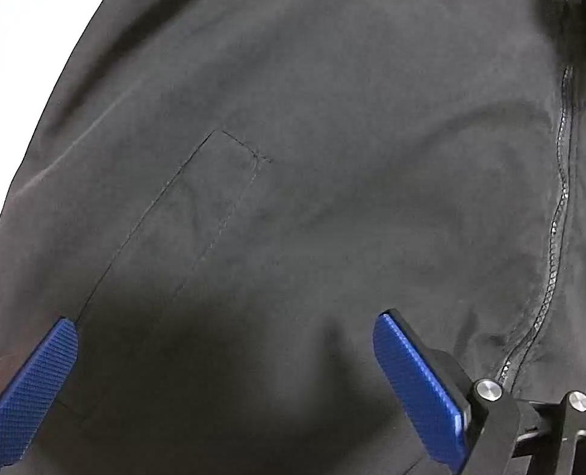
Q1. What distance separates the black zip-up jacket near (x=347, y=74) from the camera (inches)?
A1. 7.5

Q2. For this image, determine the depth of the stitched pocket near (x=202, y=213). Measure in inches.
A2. 7.1

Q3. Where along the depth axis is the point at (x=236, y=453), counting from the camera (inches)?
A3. 6.8

